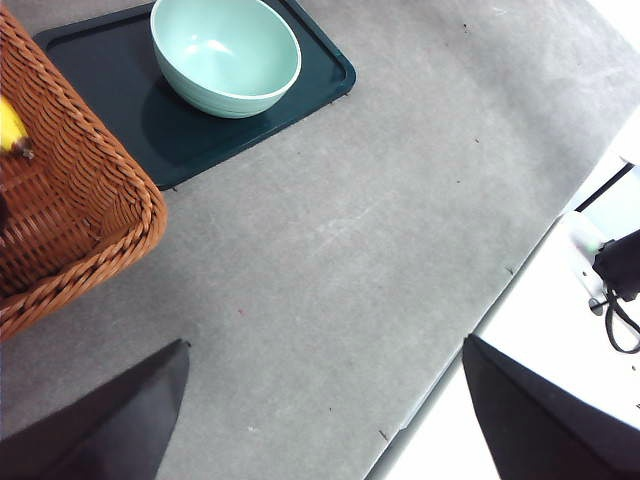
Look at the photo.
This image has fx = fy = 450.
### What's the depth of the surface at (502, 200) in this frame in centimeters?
50.4 cm

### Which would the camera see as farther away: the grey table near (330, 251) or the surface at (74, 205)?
The grey table near (330, 251)

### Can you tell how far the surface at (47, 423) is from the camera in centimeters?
8.1 cm

